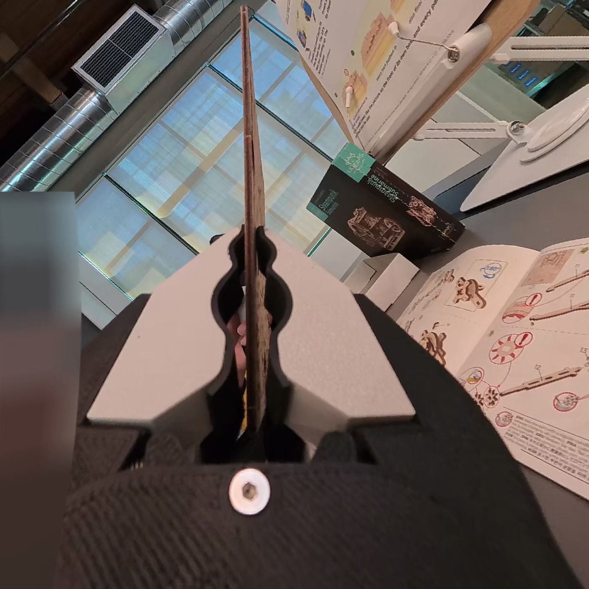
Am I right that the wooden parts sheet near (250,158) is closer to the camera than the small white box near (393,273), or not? Yes.
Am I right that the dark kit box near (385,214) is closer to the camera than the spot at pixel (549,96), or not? Yes.
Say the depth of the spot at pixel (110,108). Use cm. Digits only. 234
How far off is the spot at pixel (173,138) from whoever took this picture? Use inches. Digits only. 123
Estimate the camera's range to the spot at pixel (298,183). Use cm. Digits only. 326
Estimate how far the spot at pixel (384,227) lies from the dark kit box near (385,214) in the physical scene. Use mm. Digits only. 33
